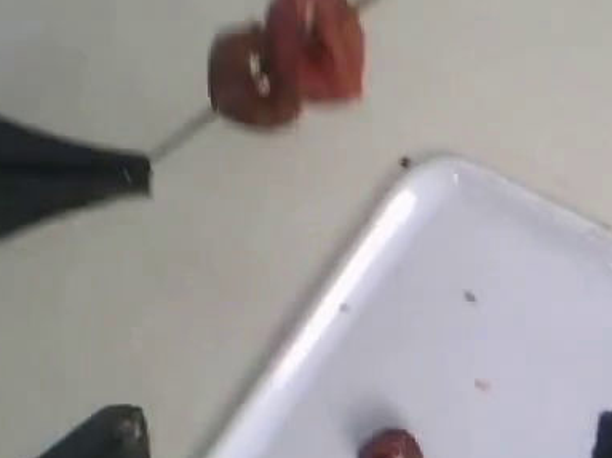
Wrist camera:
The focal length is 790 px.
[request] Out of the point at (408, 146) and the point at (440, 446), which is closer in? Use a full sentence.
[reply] Checking the point at (408, 146) against the point at (440, 446), the one with less depth is the point at (440, 446).
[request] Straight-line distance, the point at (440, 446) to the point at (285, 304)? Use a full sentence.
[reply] Going straight from the point at (440, 446) to the point at (285, 304) covers 11.5 cm.
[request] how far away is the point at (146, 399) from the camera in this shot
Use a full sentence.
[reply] The point at (146, 399) lies at roughly 43.6 cm from the camera.
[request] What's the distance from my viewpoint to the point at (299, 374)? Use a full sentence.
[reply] Measured from the camera, the point at (299, 374) is 37.3 cm away.
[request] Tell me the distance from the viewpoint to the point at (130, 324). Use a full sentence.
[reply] From the viewpoint of this photo, the point at (130, 324) is 46.6 cm away.
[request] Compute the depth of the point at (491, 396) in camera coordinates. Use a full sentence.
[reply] Along the camera's viewing axis, the point at (491, 396) is 31.1 cm out.
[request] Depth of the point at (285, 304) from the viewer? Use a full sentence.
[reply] Relative to the camera, the point at (285, 304) sits at a depth of 39.8 cm.
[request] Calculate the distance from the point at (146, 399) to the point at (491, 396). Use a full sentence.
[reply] As the crow flies, the point at (146, 399) to the point at (491, 396) is 20.5 cm.
